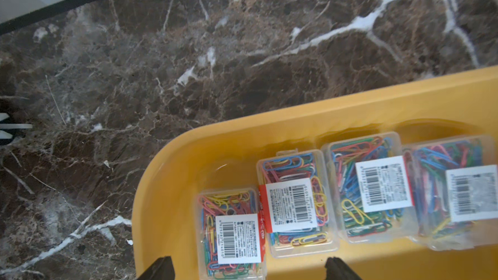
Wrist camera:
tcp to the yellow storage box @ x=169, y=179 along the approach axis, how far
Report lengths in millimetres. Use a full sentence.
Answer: For the fingertips to be even with the yellow storage box @ x=169, y=179, the arm must advance 38 millimetres.
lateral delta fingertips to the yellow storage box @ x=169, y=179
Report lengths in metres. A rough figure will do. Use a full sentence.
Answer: In the left-right direction, the yellow storage box @ x=169, y=179 is displaced from the claw by 0.05 metres left.
